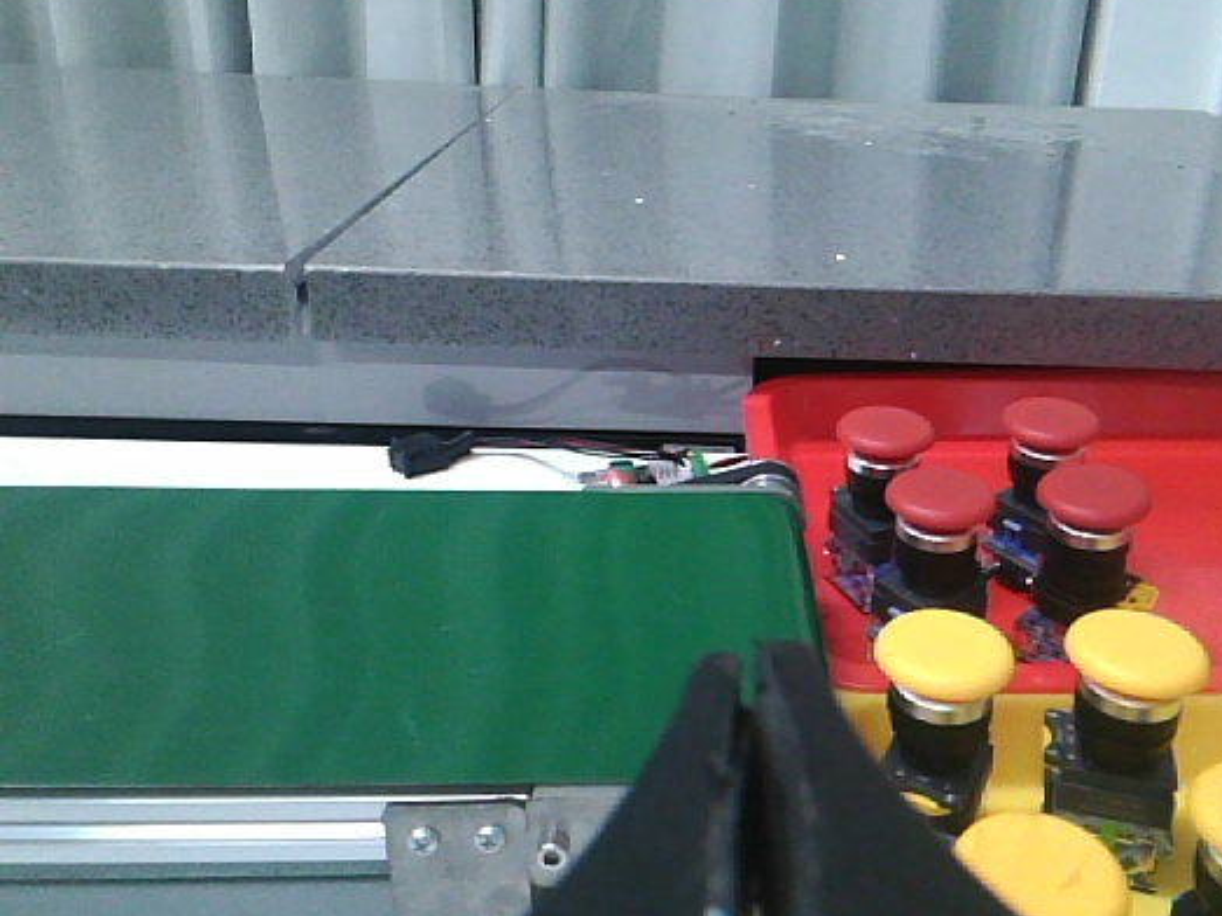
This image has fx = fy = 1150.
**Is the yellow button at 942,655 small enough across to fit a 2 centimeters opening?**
nope

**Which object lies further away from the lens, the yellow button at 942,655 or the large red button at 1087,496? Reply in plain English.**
Of the two, the yellow button at 942,655 and the large red button at 1087,496, the farther is the large red button.

